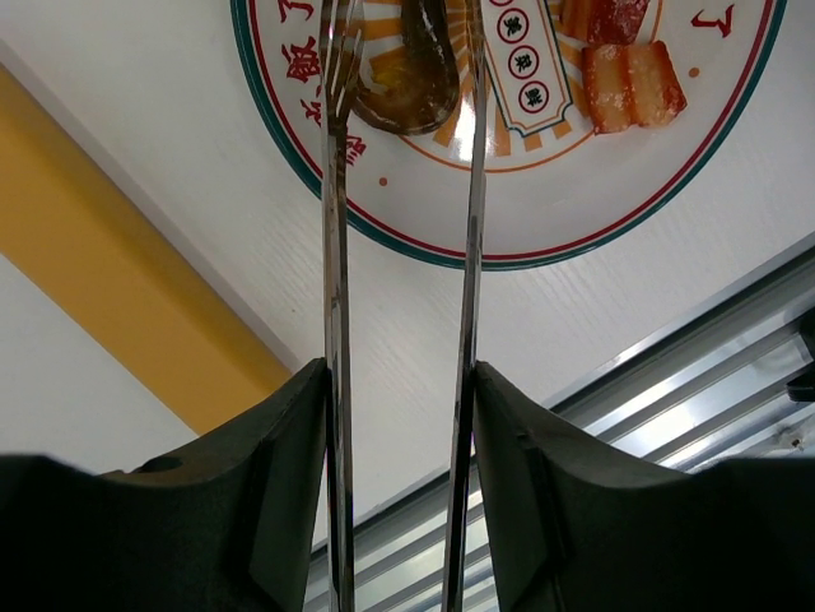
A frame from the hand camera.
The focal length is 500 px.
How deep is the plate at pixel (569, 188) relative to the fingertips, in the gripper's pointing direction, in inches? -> About 3.9 in.
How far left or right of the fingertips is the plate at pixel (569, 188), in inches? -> 2.8 in to the right, approximately.
